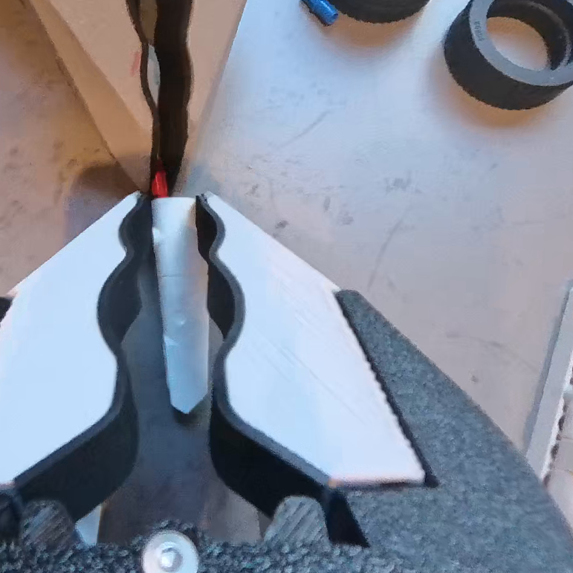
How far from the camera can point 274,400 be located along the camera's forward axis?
0.078 metres

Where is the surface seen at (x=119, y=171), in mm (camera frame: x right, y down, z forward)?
(-54, -37, 146)

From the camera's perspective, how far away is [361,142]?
16.7cm

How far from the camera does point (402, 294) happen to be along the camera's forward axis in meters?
0.162

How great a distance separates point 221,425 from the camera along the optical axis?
7.5 cm

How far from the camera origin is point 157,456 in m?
0.137

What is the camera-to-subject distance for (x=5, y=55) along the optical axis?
142 mm

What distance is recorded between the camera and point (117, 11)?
10.5 centimetres

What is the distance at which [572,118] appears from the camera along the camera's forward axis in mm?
185

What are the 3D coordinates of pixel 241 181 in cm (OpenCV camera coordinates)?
(-1.6, -3.4, 15.5)

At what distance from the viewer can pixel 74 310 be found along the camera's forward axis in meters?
0.085
